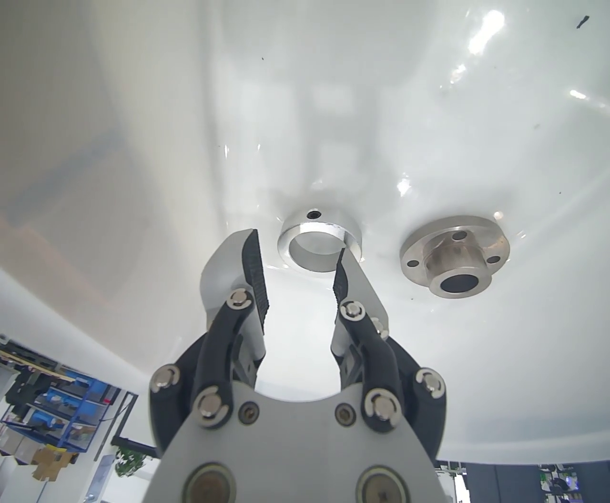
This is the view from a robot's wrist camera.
Q1. Between the surface at (x=102, y=150) and the flanged metal hub near (x=454, y=262), how far is it, in centimeters? Format: JSON
A1. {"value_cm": 18.2}

Q2. Tell which is farther away: the surface at (x=503, y=260) or the surface at (x=481, y=85). Format: JSON
A2. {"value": "surface at (x=503, y=260)"}

Q3. Which is nearer in depth, the flanged metal hub near (x=454, y=262) or the surface at (x=474, y=139)? Format: JSON
A3. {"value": "surface at (x=474, y=139)"}

Q4. The surface at (x=102, y=150) or the surface at (x=450, y=45): which one is nearer the camera? Format: JSON
A4. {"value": "surface at (x=450, y=45)"}

Q5. Please report the distance between the lens and the surface at (x=213, y=182). (in centimeters) Format: JSON
A5. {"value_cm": 12.7}

Q6. Need depth of the surface at (x=315, y=425) from the camera. (in centimeters) Format: JSON
A6. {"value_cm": 5.5}

Q7. Tell me the distance between the surface at (x=474, y=139) and the surface at (x=450, y=45). (in centimeters) Format: JSON
A7. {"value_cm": 3.7}

